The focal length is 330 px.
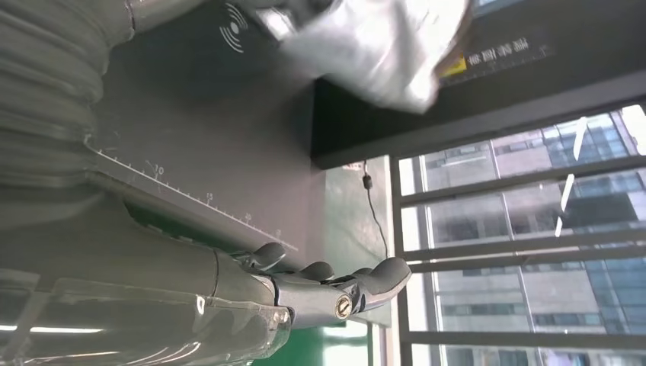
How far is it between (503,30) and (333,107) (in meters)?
0.21

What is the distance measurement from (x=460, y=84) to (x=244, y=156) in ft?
0.81

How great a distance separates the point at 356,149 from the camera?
407 mm

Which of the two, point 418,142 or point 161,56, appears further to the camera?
point 418,142

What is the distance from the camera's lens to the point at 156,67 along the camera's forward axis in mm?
245

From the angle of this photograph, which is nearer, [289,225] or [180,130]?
[180,130]

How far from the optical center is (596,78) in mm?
298

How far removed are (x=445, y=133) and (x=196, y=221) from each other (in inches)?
10.89

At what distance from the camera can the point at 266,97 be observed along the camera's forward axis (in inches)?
14.43

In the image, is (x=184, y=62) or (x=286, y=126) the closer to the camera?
(x=184, y=62)

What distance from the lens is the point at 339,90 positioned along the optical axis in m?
0.45

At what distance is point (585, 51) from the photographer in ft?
1.01

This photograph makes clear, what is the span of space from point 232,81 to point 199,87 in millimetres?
46

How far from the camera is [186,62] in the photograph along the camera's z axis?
10.70 inches

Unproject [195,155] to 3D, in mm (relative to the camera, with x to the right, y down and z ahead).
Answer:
(-101, -26, 263)

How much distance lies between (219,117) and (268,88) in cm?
9.9

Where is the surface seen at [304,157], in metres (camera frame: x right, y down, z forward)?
(-0.022, -0.038, 0.417)

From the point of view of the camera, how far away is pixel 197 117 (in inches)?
10.73

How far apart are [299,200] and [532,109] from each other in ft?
0.86

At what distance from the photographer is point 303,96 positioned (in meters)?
0.45

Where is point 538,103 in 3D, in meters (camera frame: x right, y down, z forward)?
(0.215, -0.083, 0.321)
